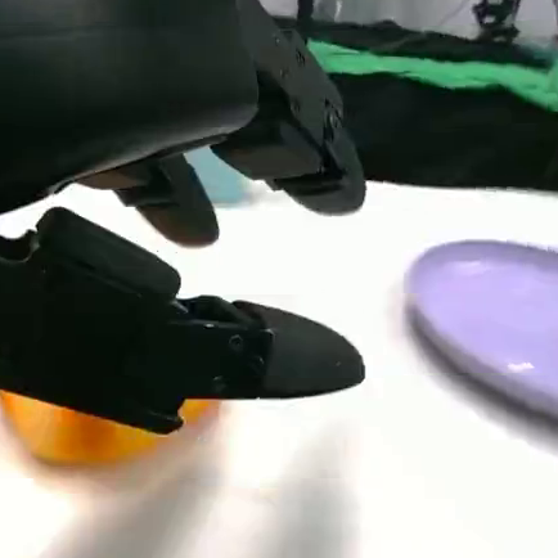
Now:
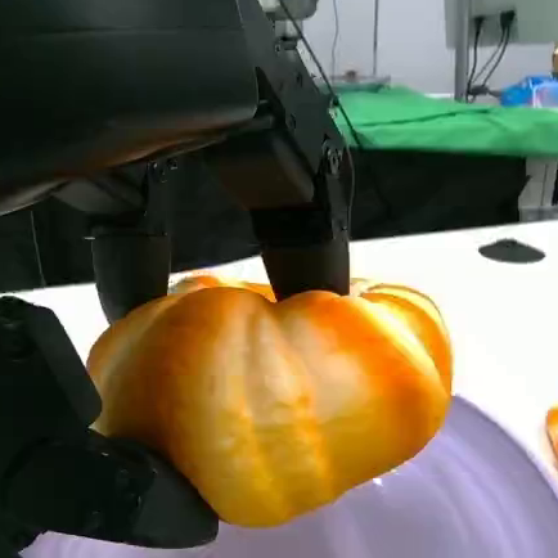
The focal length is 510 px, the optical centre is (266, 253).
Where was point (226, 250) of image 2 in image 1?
[428, 183]
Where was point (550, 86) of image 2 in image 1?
out of view
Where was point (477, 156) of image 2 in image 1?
out of view
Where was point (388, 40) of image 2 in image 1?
out of view
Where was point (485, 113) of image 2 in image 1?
out of view
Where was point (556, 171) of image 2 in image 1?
out of view
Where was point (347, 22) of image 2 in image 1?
out of view
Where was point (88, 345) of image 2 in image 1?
[374, 221]
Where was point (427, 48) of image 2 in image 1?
out of view
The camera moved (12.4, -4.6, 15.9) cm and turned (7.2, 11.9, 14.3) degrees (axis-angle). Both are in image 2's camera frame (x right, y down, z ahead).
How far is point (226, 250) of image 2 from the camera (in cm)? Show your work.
Same point in image 1: (428, 183)
Lens distortion: small
Without the rotation = (428, 183) rotated by (-7.2, -11.9, -14.3) degrees = (304, 226)
Shift in x = 304 - 226 = 78 px
Pixels from centre = 304 - 266 = 38 px
Depth = (focal length × move right - pixels from centre × move ahead) / shift = (510 × 12.4 - 38 × 15.9) / 78 = (6324 - 604.2) / 78 = 5719.8 / 78 = 73.3 cm
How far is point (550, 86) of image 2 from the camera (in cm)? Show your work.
Same point in image 1: out of view, so can't triangulate
Depth by eye ≈ 109.2 cm
